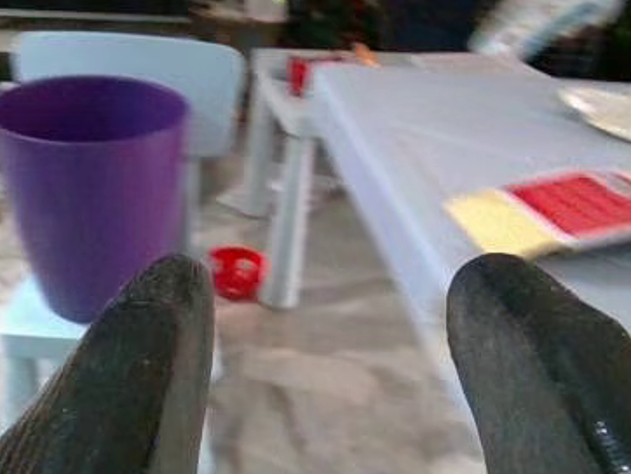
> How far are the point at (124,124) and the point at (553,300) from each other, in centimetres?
approx. 107.0 cm
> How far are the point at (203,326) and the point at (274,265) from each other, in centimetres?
approx. 146.5 cm
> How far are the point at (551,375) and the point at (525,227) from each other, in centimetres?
approx. 30.0 cm
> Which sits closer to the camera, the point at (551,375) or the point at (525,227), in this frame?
the point at (551,375)
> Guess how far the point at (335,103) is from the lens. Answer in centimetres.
approx. 58.3 cm
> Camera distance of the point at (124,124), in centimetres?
approx. 108.5 cm
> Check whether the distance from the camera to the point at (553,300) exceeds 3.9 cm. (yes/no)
yes
